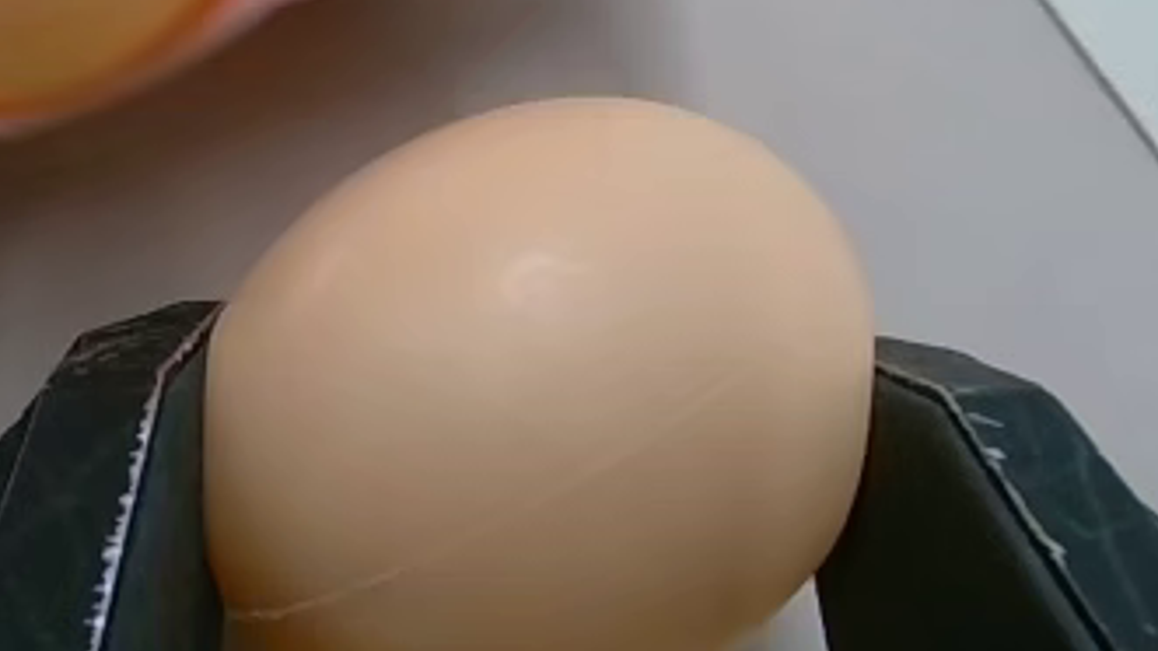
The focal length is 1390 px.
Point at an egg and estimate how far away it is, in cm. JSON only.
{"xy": [540, 407], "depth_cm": 7.6}
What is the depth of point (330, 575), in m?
0.078
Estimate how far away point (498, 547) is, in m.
0.076
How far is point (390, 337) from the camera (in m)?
0.078
